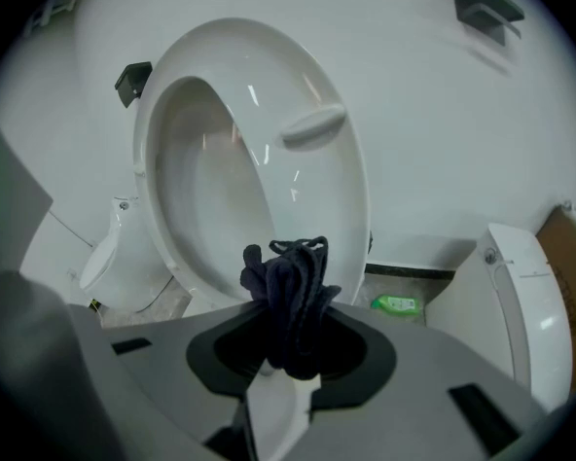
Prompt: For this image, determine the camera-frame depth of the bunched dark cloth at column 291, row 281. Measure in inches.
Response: 2.9in, roughly.

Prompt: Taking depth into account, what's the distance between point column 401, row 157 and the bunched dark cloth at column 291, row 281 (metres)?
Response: Somewhere around 0.462m.

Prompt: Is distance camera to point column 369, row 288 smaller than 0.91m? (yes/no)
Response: yes

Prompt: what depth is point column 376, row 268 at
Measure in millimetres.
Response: About 667mm.

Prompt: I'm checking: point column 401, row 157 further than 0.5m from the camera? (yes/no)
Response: no

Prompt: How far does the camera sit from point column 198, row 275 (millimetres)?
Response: Close to 264mm.

